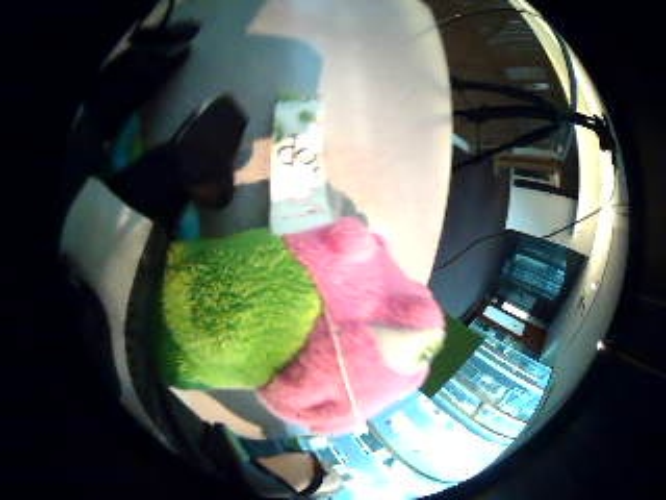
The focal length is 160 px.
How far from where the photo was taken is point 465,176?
128.4 cm
